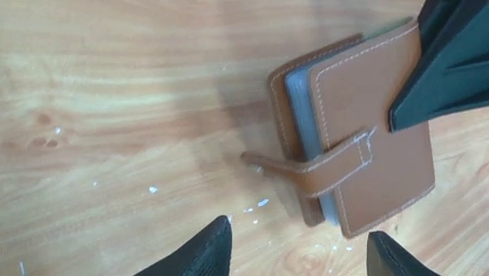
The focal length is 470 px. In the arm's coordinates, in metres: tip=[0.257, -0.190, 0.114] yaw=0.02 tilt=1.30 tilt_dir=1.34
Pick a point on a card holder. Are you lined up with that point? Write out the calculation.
Card holder: at (366, 176)
Where the gripper would land if lowered vertically: (152, 266)
Offset right in the picture ≈ 0.082 m
Offset up in the picture ≈ 0.049 m
Picture right, in the arm's axes = (cos(yaw), sin(yaw)) = (cos(0.02), sin(0.02)) = (1.000, 0.020)
Picture up, in the arm's axes = (-sin(yaw), cos(yaw)) = (-0.020, 1.000)
Move = offset right · picture right + offset up · picture up = 0.082 · (1.000, 0.020) + 0.049 · (-0.020, 1.000) = (0.081, 0.051) m
New position = tip + move = (0.257, -0.190) + (0.081, 0.051) = (0.338, -0.139) m
Length of the move = √(0.081² + 0.051²) = 0.096 m
Lined up (within 0.02 m)? 0.096 ≥ 0.02, so no
